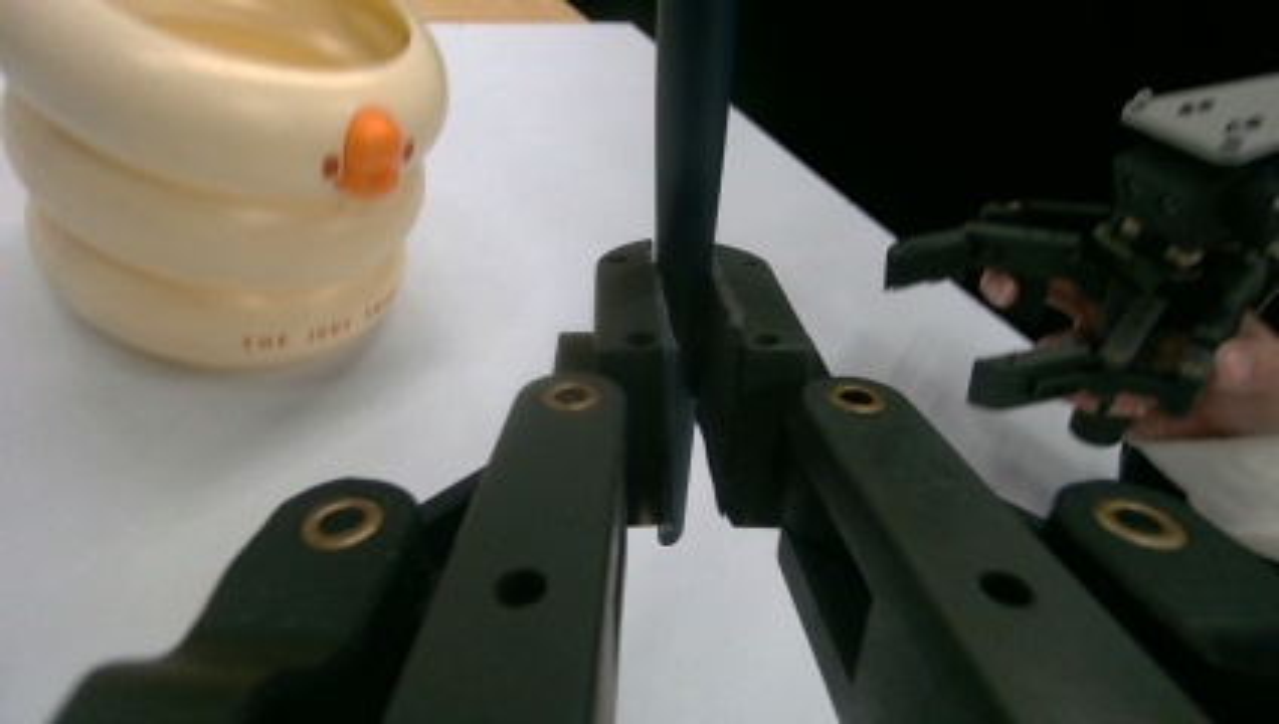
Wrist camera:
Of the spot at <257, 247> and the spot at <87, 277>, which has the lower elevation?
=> It's the spot at <87, 277>.
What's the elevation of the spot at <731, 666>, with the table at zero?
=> Its height is 0.0 centimetres.
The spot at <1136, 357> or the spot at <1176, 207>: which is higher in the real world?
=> The spot at <1176, 207> is higher.
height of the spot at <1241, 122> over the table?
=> Its height is 17.9 centimetres.
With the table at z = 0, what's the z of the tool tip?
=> I'd estimate 12.0 centimetres.
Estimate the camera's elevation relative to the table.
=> It's 18.4 centimetres up.
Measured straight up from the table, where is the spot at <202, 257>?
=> It's 5.1 centimetres up.
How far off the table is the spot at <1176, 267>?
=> It's 13.2 centimetres up.
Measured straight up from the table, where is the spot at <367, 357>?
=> Its height is 0.0 centimetres.
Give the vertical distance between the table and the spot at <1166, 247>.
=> Its height is 13.4 centimetres.
